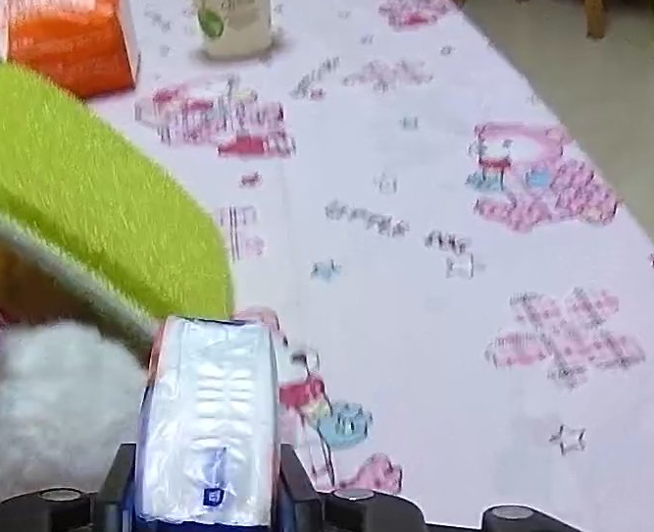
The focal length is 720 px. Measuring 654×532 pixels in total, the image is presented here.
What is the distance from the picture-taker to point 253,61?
431 millimetres

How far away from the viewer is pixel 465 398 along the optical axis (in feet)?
0.643

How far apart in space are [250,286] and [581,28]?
1764 mm

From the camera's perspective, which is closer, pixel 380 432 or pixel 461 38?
pixel 380 432

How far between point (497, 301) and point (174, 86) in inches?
9.98

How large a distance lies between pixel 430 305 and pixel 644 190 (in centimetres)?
99.3

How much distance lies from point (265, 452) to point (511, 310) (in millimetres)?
137

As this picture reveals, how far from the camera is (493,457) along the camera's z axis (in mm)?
178

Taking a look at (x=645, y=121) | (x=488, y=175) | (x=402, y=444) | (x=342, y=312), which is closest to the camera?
(x=402, y=444)

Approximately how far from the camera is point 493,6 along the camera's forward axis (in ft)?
6.330

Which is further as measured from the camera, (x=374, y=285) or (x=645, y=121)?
(x=645, y=121)

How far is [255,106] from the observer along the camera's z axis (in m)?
0.370

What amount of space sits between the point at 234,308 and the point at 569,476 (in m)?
0.117

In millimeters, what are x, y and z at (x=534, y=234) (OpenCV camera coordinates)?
(76, -12, 259)

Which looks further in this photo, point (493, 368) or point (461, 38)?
point (461, 38)

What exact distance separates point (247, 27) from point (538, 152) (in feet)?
0.714

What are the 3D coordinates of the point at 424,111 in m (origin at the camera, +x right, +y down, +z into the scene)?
(0.049, -0.075, 0.352)

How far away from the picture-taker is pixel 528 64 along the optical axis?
5.064 ft

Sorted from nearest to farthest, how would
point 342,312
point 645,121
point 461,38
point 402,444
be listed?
point 402,444
point 342,312
point 461,38
point 645,121

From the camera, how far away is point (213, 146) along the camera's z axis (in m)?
0.331

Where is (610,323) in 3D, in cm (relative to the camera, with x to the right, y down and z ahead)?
(9.0, 1.7, 21.7)

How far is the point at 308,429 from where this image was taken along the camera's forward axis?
0.189 meters

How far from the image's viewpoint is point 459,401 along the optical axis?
0.640 ft
